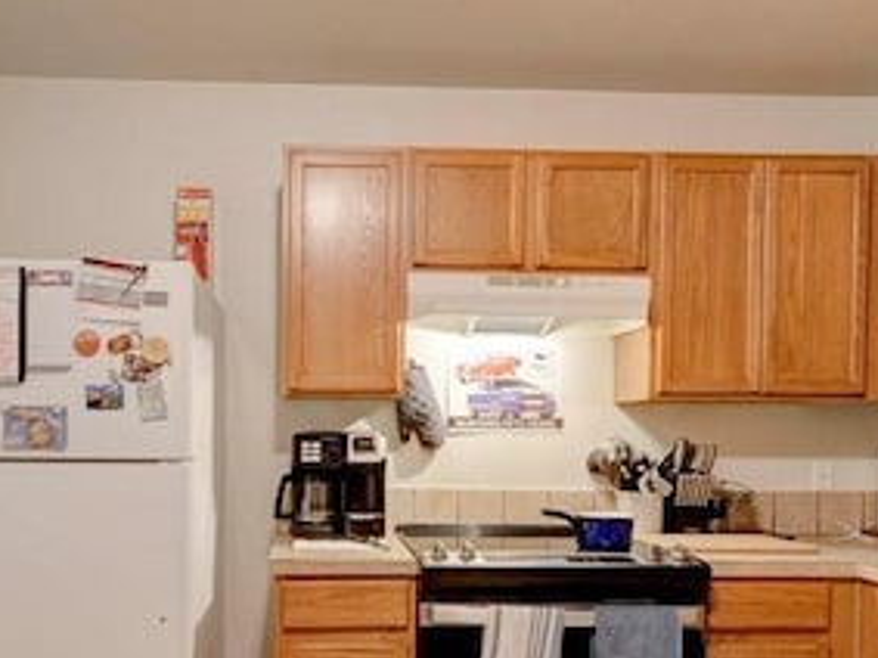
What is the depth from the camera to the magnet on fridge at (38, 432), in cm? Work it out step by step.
Edges: (1, 428), (67, 428)
Real span across the view ~ 16.4 cm
Apparent span = 67 - 1 = 66 px
Focal length ~ 920 px
Depth = focal length * real span / apparent span = 920 * 16.4 / 66 = 228.6 cm
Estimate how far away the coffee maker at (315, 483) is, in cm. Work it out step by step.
Edges: (313, 430), (308, 537)
Real span across the view ~ 35.2 cm
Apparent span = sqrt((313 - 308)**2 + (537 - 430)**2) = 107 px
Depth = focal length * real span / apparent span = 920 * 35.2 / 107 = 302.7 cm
